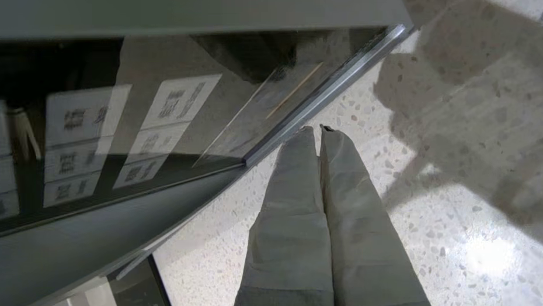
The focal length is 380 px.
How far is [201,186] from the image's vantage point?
0.489ft

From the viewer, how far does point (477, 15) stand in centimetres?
10.5

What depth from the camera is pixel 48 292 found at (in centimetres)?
11.6

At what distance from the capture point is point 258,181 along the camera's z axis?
8.65 inches

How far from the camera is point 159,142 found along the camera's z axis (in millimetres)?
98

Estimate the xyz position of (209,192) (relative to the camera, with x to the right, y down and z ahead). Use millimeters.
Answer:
(-25, 16, 154)

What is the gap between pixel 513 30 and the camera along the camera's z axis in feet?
0.325

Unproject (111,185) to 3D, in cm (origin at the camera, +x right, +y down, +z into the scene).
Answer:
(-4.8, 1.0, 11.3)

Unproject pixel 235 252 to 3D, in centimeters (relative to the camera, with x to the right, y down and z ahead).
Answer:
(-2.6, 7.0, 26.6)

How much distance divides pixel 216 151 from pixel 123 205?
0.038 m

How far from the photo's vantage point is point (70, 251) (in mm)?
121

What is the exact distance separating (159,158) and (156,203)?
35 millimetres

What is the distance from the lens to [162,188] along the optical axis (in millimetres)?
136

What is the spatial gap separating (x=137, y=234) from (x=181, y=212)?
0.061 ft

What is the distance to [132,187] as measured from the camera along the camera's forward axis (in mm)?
121

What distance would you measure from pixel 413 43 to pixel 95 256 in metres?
0.126
